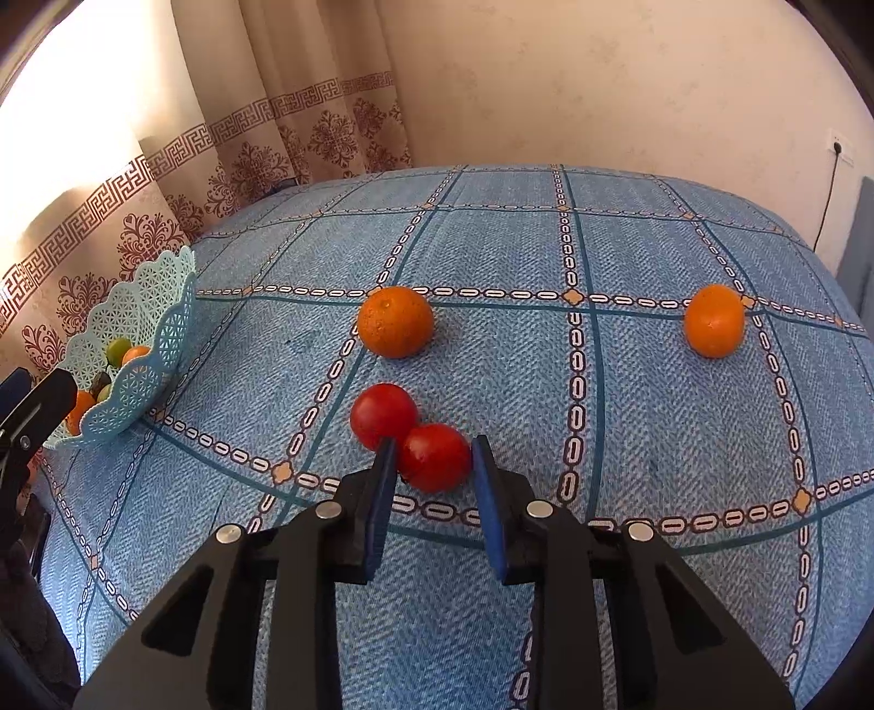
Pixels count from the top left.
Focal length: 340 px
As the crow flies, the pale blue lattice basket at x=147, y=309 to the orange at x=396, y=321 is 29 centimeters.
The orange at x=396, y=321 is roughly 4 centimeters across.
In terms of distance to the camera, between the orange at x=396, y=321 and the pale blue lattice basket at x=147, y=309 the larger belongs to the pale blue lattice basket.
